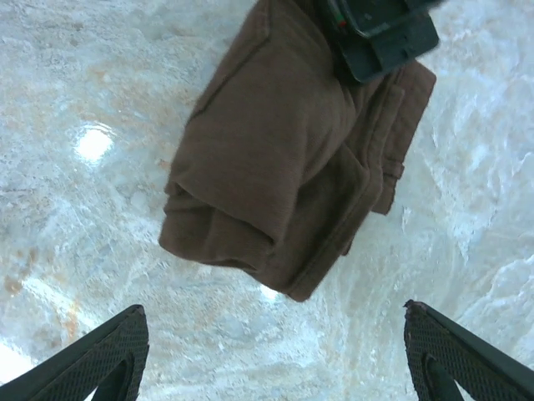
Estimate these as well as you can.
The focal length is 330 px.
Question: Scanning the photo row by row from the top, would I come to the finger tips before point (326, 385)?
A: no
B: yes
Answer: B: yes

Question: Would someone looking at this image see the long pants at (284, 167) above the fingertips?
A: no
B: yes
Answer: B: yes

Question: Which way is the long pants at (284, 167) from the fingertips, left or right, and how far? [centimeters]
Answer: Right by 0.5 cm

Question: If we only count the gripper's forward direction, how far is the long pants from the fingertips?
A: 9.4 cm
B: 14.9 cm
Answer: A: 9.4 cm

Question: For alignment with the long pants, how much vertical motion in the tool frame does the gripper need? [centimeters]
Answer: Up by 1.3 cm

